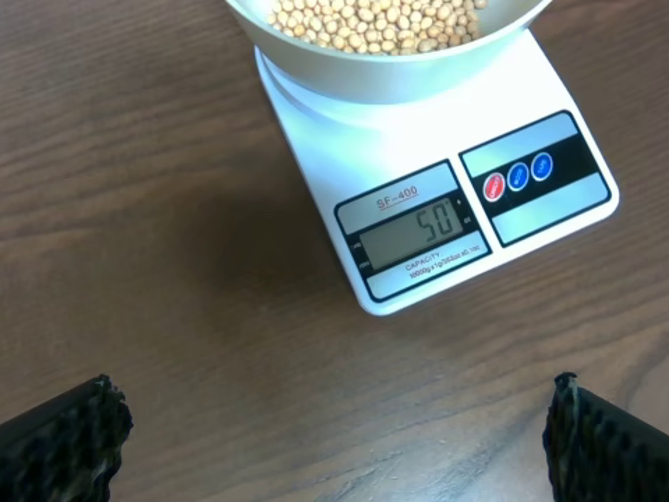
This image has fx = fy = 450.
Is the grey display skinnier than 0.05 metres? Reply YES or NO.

YES

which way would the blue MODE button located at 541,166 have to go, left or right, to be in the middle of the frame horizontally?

left

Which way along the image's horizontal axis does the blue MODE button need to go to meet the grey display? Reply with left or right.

left

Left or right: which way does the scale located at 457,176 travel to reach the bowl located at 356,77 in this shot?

left

